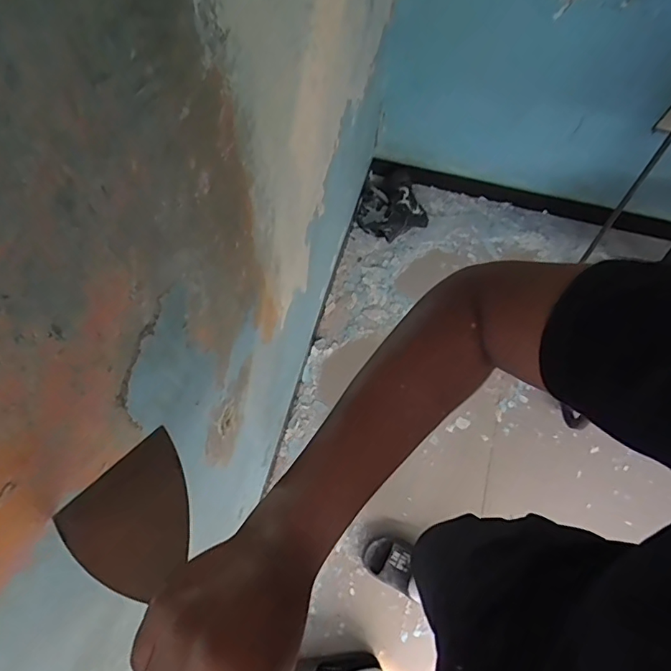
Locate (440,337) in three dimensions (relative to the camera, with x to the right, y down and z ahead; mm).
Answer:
(75, 1, 358)

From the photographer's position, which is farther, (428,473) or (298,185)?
(428,473)

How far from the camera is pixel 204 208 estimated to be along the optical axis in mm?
471

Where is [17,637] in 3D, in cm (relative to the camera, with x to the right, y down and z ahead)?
(-23.3, 22.1, 36.4)

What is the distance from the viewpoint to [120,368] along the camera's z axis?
39.9cm

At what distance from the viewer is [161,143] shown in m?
0.37

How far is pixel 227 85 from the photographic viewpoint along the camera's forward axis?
44.5 cm

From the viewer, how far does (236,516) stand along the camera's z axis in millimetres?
1067

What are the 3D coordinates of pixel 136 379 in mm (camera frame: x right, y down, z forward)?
(-174, 38, 433)

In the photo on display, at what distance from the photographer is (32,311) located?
280 mm

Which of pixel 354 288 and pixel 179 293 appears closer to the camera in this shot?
pixel 179 293

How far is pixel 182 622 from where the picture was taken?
0.26 meters

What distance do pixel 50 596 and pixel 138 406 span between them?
162mm

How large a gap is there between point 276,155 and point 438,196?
122.0 cm

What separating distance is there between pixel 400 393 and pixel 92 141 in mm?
253

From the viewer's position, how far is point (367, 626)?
130.8 centimetres

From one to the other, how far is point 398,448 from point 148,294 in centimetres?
23.8

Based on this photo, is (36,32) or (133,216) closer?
(36,32)

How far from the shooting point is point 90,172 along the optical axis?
0.974ft

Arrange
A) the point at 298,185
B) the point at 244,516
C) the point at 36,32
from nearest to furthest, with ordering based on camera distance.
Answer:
1. the point at 36,32
2. the point at 298,185
3. the point at 244,516

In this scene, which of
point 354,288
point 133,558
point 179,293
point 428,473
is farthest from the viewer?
point 354,288

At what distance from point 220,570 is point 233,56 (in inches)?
16.50

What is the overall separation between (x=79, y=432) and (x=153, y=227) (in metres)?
0.17
